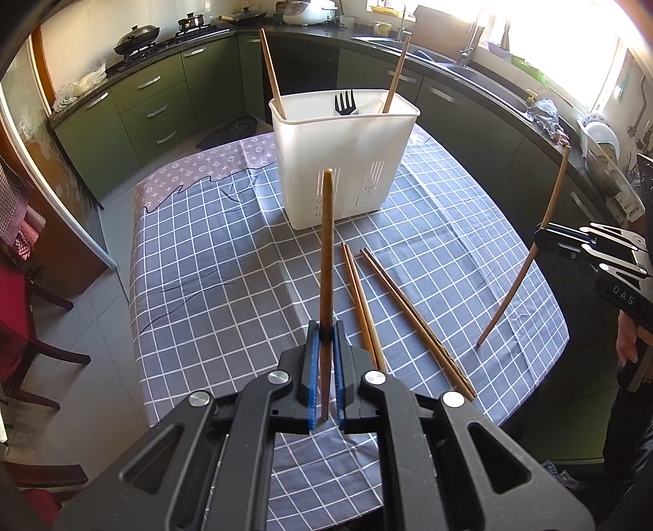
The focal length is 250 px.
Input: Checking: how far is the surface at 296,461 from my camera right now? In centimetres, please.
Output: 19.1 cm
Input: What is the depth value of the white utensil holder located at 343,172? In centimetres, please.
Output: 25.0 cm
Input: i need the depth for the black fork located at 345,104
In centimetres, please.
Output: 23.3 cm
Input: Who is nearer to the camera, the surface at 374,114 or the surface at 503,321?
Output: The surface at 374,114
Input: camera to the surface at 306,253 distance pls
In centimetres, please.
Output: 30.4 cm
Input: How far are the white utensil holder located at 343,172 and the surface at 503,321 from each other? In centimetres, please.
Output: 28.2 cm
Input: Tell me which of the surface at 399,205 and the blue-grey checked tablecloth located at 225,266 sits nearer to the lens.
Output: The blue-grey checked tablecloth located at 225,266
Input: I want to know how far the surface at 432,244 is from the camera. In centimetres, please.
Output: 32.3 cm
